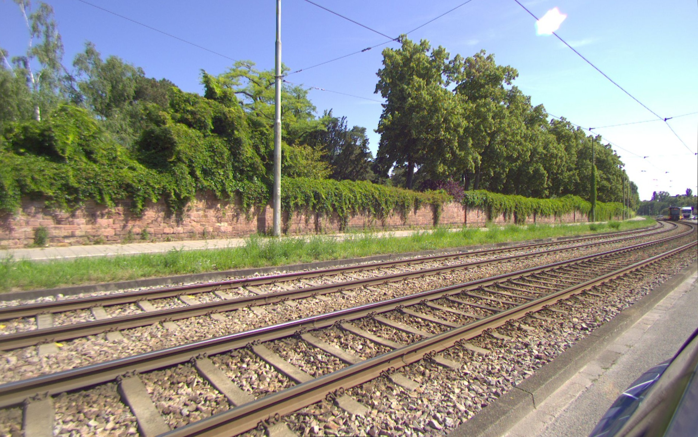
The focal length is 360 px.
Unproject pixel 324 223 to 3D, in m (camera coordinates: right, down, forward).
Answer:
(-1.00, 0.42, 18.27)

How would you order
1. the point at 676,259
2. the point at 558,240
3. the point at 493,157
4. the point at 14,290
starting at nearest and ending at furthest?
the point at 14,290, the point at 676,259, the point at 558,240, the point at 493,157

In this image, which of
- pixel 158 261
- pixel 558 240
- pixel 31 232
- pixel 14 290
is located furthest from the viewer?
pixel 558 240

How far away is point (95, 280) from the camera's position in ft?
21.4

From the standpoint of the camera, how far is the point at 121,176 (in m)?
11.9

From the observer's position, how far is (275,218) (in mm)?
16191

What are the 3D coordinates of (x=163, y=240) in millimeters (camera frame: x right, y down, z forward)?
(-6436, 907, 12872)

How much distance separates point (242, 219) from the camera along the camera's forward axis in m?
15.2

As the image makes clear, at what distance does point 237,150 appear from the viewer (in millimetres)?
14575

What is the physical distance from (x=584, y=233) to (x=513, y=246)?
37.6 feet

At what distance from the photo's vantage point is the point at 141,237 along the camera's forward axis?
41.1 feet

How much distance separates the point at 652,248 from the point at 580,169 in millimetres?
51271

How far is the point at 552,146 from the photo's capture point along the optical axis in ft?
138

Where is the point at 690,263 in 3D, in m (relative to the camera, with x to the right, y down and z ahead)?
(10.28, 1.39, 10.70)

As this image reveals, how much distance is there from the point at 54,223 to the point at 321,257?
8.30 m

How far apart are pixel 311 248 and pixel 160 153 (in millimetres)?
6772

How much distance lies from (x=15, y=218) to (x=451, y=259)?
13.0 m

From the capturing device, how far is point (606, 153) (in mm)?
67831

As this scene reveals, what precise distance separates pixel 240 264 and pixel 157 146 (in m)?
6.70

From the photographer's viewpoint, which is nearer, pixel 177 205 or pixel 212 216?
pixel 177 205

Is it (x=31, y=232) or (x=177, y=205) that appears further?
(x=177, y=205)

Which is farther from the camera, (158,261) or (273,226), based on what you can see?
(273,226)

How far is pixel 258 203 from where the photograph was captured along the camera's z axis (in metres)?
15.6
